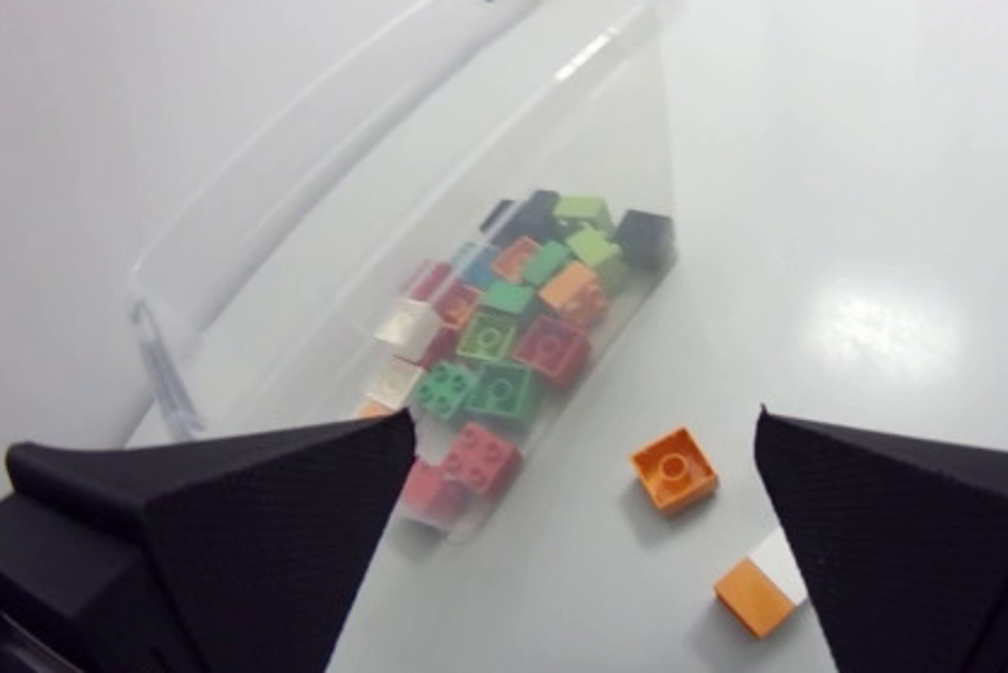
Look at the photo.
The real width of the orange brick is roughly 0.035 m.
Along the camera's viewing axis, the container is 0.290 m out.
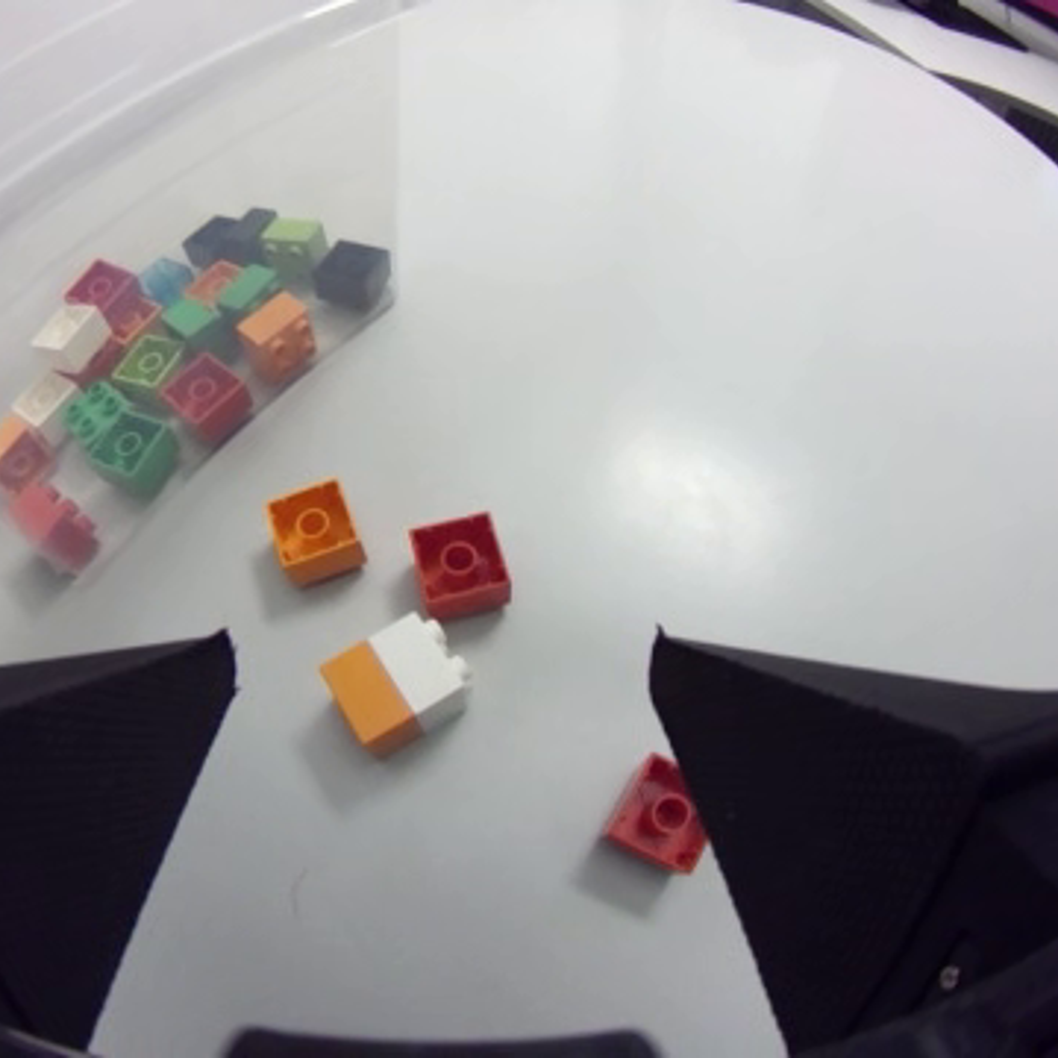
Along the camera's viewing axis, the orange brick near (312, 530) is 0.266 m out.
